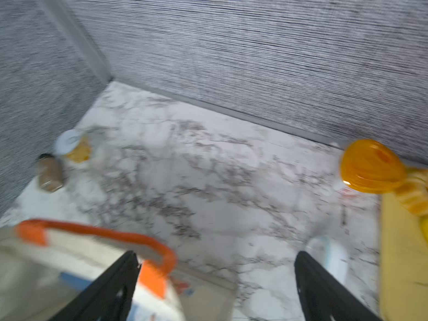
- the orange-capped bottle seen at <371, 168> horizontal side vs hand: right
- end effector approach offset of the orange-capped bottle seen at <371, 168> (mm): 222
